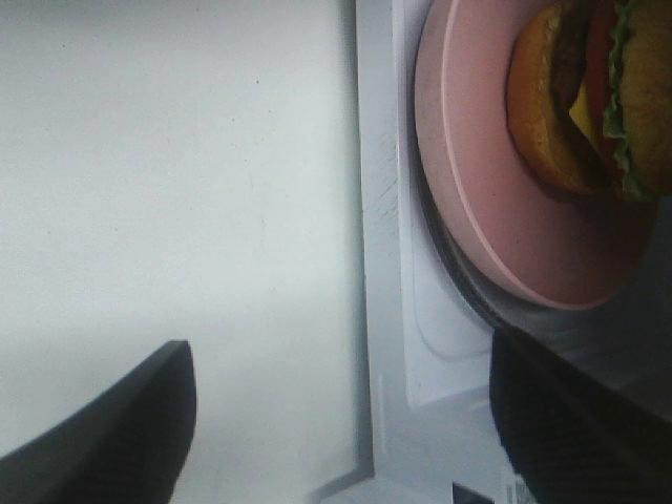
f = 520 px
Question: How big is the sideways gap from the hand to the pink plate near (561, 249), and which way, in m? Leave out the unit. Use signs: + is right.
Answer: 0.130

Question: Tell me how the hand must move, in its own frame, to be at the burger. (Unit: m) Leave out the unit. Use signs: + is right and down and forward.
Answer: 0.122, -0.048, 0.154

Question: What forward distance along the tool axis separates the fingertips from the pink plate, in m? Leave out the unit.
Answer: 0.170

